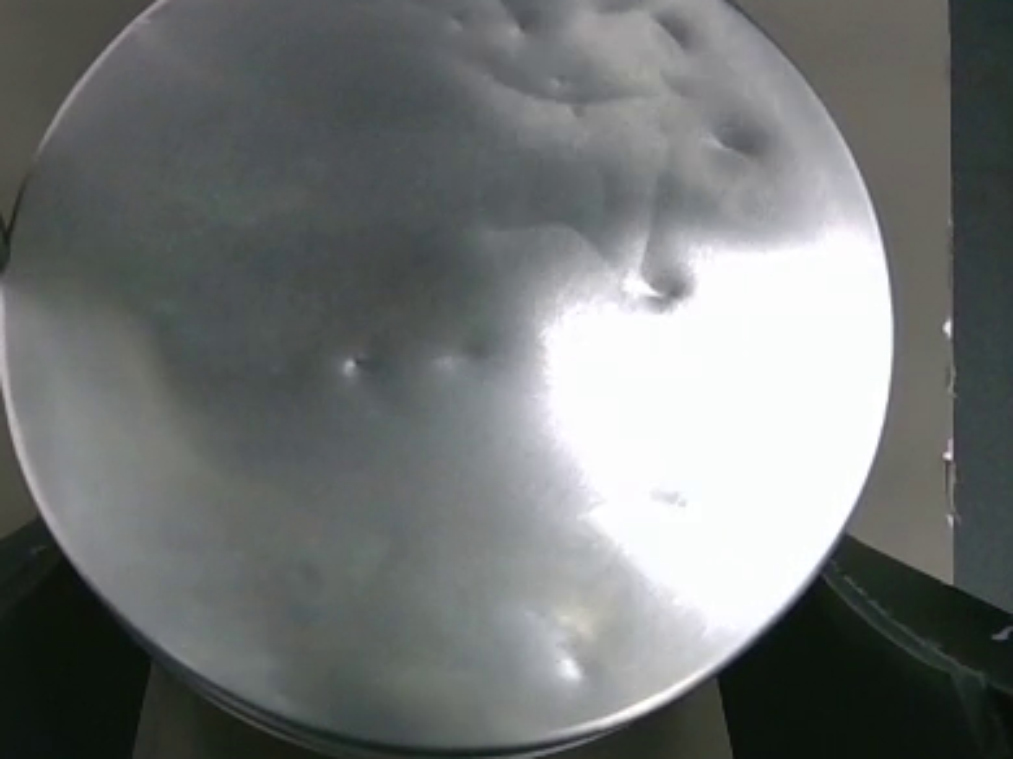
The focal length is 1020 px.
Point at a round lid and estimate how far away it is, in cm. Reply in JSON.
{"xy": [448, 336], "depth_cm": 9.0}
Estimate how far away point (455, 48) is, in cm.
9.6
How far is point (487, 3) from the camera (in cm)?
9.8
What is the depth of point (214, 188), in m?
0.09
